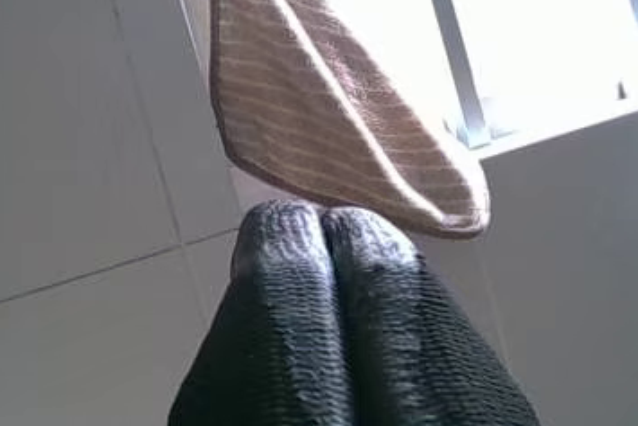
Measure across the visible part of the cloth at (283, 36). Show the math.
True size: about 11.0 cm
Edges: (211, 97), (327, 0)
Size in the image = sqrt((327 - 211)^2 + (97 - 0)^2) = 151 px
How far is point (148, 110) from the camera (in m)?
0.458
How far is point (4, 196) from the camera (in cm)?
44.6
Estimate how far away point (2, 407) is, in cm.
44.7
